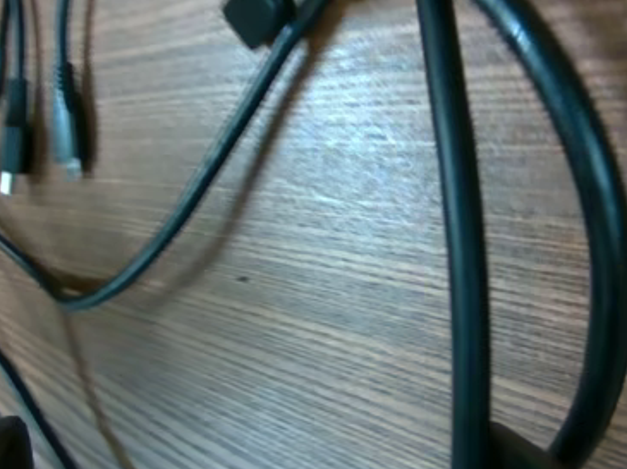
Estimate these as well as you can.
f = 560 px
Prompt: If the gripper's shell got scuffed by the black plug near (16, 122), which side, right or left in the camera's view, would the scuff most likely be on?
1) left 2) right
Response: 1

Prompt: If you push the black plug sideways from its right side, as seen from the camera, does it move toward the gripper or away from the gripper?
1) toward the gripper 2) away from the gripper
Response: 2

Prompt: Would the black plug need a longer hook than the black connector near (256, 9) to pull it in to the camera?
1) no 2) yes
Response: 2

Prompt: Which fits the blank to make this false, closer to or farther from: 'the black plug is ___ the camera than the black connector'?
1) closer to 2) farther from
Response: 1

